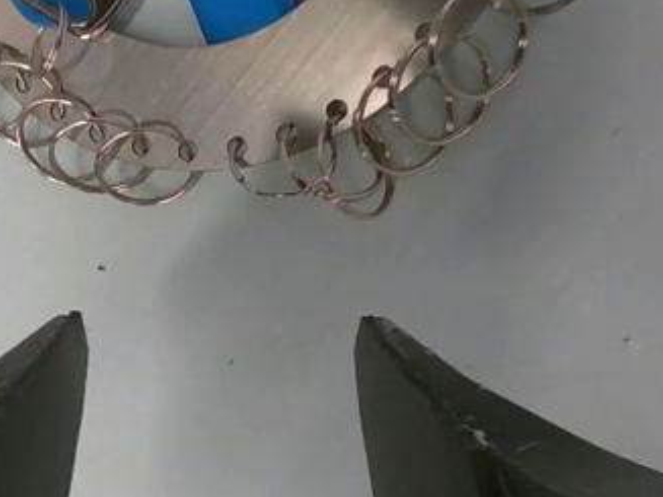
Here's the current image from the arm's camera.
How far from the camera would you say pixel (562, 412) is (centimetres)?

Approximately 18 centimetres.

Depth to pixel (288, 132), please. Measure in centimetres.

Approximately 17 centimetres.

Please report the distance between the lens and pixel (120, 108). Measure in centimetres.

Approximately 18 centimetres.

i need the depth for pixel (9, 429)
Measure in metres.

Approximately 0.09 metres.

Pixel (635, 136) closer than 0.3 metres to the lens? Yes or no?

Yes.

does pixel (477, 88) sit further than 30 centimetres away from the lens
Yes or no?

No.

